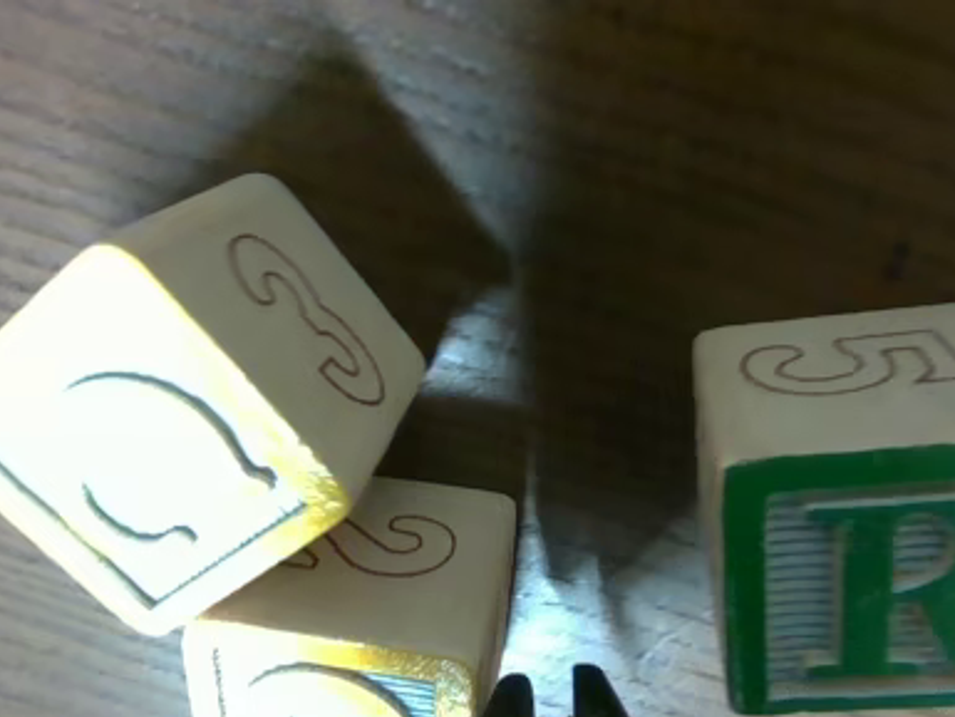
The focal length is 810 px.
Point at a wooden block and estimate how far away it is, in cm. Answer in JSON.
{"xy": [169, 413], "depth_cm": 6.7}
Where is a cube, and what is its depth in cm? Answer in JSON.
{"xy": [341, 661], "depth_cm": 7.9}
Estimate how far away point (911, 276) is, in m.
0.08
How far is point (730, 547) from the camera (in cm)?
6.6
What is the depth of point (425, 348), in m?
0.09
